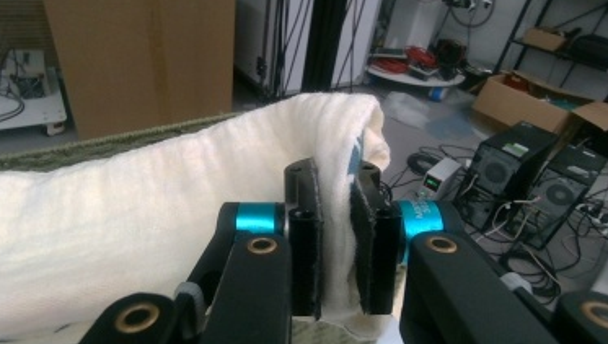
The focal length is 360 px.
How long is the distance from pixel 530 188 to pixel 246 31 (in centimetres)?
165.1

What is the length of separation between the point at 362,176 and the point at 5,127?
202.8 cm

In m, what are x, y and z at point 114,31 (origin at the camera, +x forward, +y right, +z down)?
(1.432, -0.778, -0.577)

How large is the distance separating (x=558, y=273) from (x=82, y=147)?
1660 millimetres

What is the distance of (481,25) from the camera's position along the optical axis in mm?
2846

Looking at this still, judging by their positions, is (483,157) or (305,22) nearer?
(305,22)

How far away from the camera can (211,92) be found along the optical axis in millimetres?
1826

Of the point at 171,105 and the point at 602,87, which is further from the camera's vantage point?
the point at 602,87

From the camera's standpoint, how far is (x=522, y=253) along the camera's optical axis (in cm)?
143.8

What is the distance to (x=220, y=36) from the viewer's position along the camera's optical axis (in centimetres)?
168.0

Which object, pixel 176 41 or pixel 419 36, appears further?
pixel 419 36

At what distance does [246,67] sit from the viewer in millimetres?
2193

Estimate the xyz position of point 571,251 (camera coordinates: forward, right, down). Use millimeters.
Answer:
(1510, 1123, 337)

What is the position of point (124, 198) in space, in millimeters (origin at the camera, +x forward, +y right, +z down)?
(100, -52, 8)

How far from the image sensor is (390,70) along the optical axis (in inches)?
105.38

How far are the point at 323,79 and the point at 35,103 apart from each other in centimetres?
149.8

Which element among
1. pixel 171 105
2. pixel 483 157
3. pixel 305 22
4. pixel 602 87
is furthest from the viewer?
pixel 602 87

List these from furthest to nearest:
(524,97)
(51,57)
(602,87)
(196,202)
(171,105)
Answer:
(602,87)
(524,97)
(51,57)
(171,105)
(196,202)

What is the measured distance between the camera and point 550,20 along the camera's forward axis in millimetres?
2633

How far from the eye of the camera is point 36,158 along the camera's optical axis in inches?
12.13

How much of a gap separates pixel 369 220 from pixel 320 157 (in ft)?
0.091

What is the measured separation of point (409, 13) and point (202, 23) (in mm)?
1733

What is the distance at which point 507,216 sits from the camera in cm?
147.5
